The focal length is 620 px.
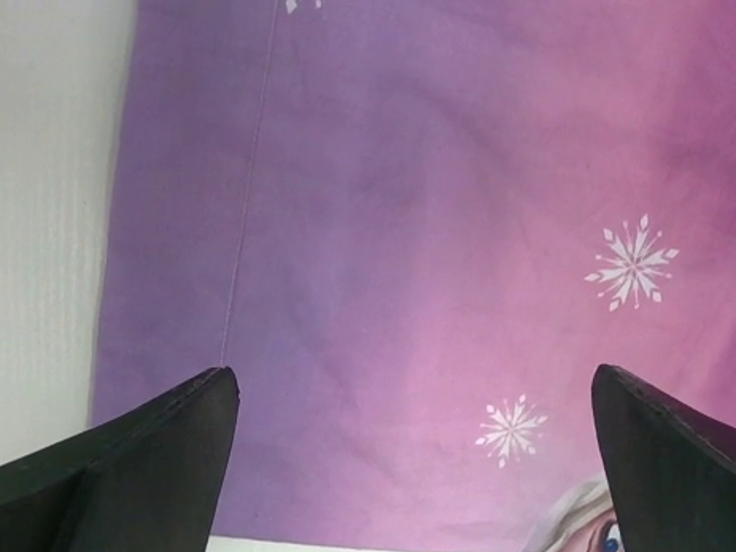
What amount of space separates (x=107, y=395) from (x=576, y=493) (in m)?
0.220

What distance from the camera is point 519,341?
0.896 feet

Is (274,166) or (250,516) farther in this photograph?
(250,516)

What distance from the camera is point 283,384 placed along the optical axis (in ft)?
0.866

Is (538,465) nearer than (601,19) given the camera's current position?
No

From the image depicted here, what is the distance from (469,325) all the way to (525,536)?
116mm

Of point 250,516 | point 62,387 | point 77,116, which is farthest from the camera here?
point 250,516

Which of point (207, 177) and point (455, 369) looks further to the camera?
point (455, 369)

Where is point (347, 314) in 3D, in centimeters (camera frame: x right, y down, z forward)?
(-0.8, 1.6, 26.0)

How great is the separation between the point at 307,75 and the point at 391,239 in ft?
0.230

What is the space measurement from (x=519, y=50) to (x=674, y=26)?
6.7 centimetres

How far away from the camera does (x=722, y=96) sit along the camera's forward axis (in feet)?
0.844

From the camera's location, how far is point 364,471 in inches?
10.97

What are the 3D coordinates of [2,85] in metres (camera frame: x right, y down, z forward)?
(-0.128, -0.067, 0.228)

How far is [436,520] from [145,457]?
218mm

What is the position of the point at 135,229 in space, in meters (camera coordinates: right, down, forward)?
(-0.088, -0.017, 0.243)

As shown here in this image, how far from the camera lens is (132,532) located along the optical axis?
0.316 ft

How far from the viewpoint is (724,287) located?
0.276 m

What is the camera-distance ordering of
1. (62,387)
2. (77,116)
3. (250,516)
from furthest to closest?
(250,516) → (62,387) → (77,116)

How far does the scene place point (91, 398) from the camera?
0.839 feet

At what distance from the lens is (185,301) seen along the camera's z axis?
0.823 ft

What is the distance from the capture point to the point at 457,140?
24.8cm

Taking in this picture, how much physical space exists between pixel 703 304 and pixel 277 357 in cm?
19.5
